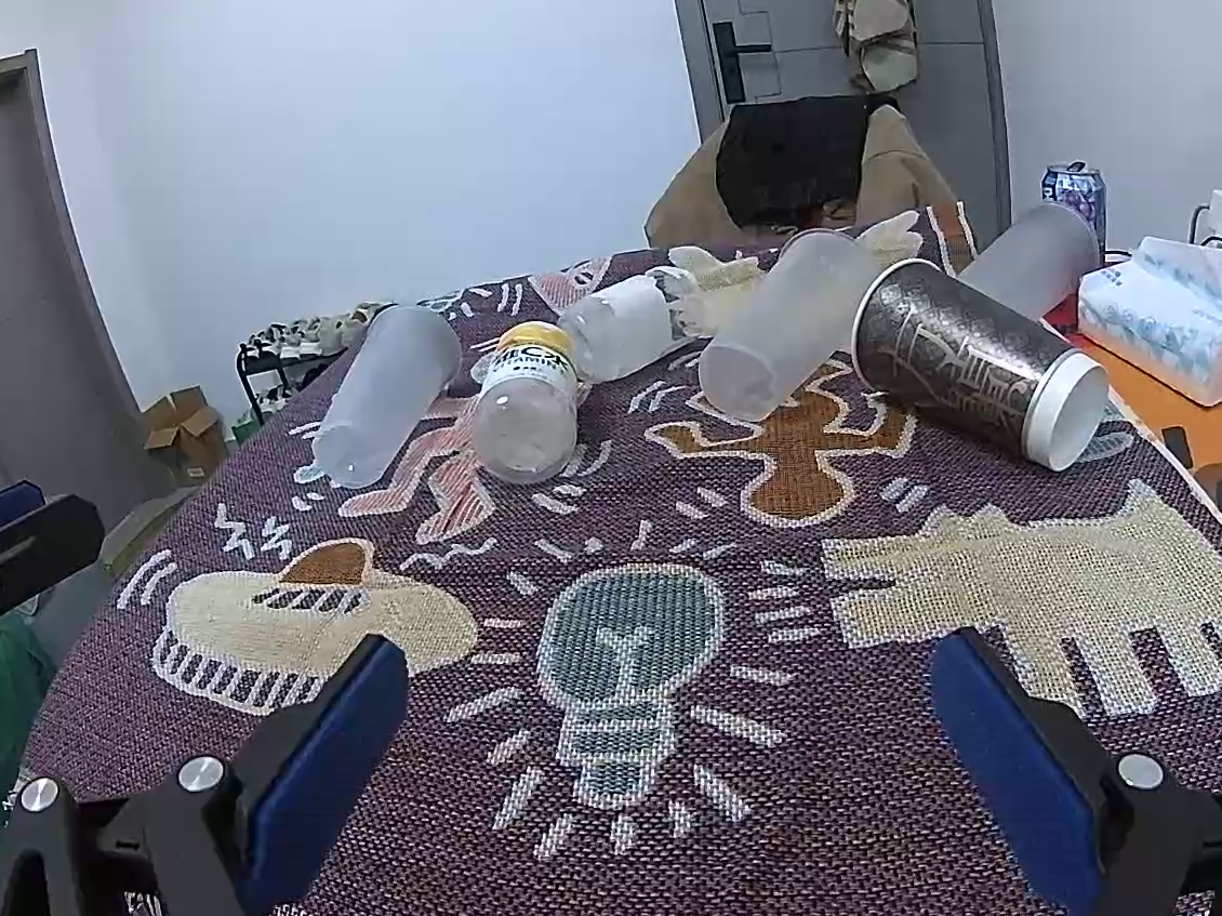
To get the dark paper cup at pixel (934, 344) out of the picture by the shortest sideways route, do I slide it left or right?
right
For a grab at the centre of this view, which way would the grab be too far relative to the frosted plastic cup at pixel (796, 315), right or left?
left
After a vertical flip (top swapped with bottom), which half of the image would the dark paper cup at pixel (934, 344) be in, right or left?
right
If the goal is to get the tissue box at pixel (1168, 309) nearer the photo's vertical midline, should I tap its right or left side?
right
